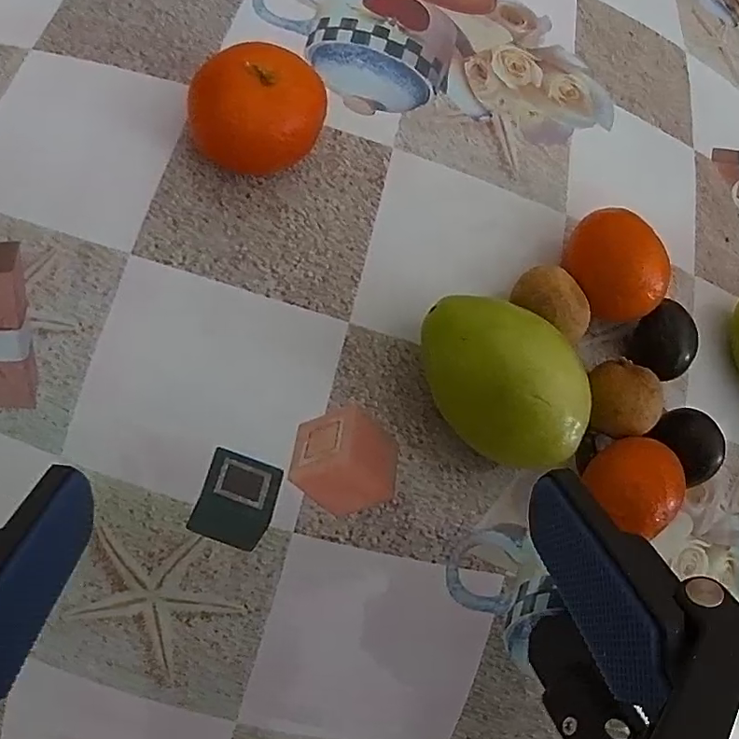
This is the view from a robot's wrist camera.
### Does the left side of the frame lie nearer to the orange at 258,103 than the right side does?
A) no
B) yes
B)

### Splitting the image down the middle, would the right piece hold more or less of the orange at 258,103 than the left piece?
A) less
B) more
A)

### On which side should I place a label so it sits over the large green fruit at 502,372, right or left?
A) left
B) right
B)

